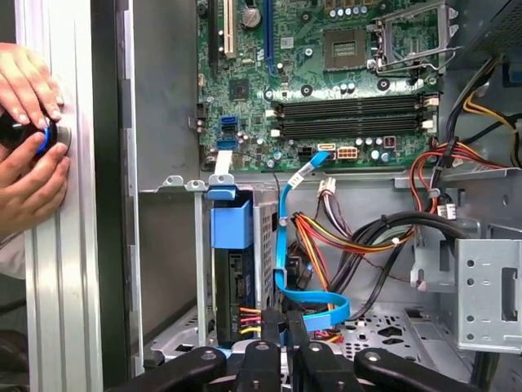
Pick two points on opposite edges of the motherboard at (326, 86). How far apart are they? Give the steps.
True size: about 24.3 cm
Edge pixels: (198, 86), (438, 86)
Size in pixels = 438 - 198 = 240 px
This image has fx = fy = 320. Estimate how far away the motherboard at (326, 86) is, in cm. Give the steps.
Distance from the camera = focal length * true size / size in pixels = 320 * 24.3 / 240 = 32.4 cm
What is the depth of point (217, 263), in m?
0.214
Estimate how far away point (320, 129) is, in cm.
32.5
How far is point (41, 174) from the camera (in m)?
0.385
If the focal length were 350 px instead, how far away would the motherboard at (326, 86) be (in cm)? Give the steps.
Distance from the camera = focal length * true size / size in pixels = 350 * 24.3 / 240 = 35.4 cm
